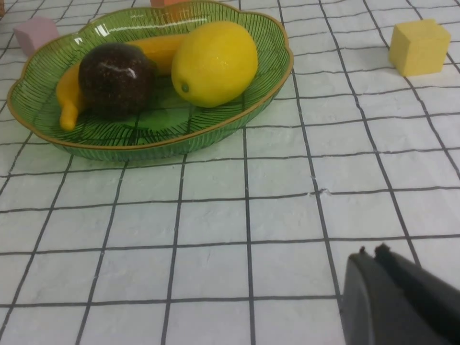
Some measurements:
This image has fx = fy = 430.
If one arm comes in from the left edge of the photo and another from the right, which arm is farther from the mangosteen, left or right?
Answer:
right
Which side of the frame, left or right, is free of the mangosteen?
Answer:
right
